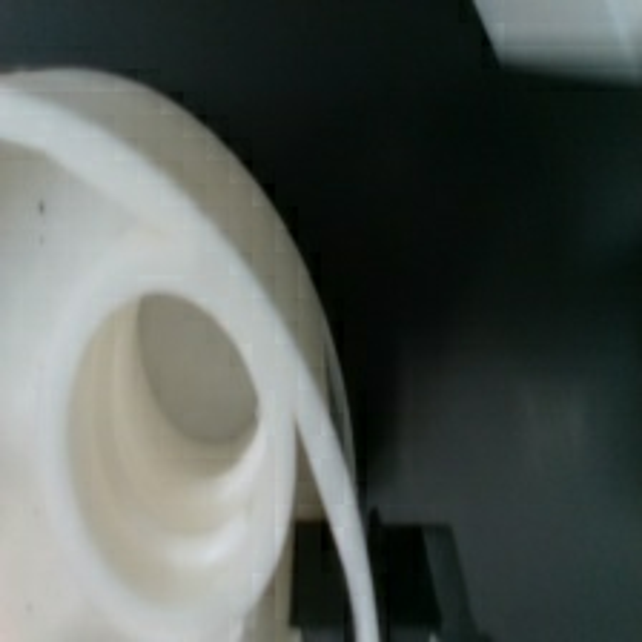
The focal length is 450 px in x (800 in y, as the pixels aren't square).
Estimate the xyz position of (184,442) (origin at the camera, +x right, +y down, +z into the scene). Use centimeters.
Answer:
(-2.2, 1.1, 7.1)

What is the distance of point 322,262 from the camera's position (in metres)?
0.086

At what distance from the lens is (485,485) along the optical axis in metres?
0.098

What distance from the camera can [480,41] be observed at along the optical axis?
0.263 feet

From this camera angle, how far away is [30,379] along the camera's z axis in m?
0.068

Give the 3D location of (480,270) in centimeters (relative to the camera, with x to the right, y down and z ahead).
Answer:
(3.0, -0.5, 8.8)

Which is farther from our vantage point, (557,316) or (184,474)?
(557,316)

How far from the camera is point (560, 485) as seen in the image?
9.9 centimetres

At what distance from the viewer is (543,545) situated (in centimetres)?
10.1

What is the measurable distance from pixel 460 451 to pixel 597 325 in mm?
31

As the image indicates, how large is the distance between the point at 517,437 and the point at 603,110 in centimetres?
3.9

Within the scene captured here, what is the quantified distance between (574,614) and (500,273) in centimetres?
5.2

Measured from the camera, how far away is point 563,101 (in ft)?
0.273

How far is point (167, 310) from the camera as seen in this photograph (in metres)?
0.075

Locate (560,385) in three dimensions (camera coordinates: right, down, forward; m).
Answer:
(0.049, 0.008, 0.094)

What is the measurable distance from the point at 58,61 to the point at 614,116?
99mm

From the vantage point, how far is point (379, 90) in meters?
0.081

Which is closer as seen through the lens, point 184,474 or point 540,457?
point 184,474

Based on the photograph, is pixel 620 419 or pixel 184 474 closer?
pixel 184 474

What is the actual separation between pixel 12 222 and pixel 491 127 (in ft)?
0.255

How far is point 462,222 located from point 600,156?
2.6 centimetres
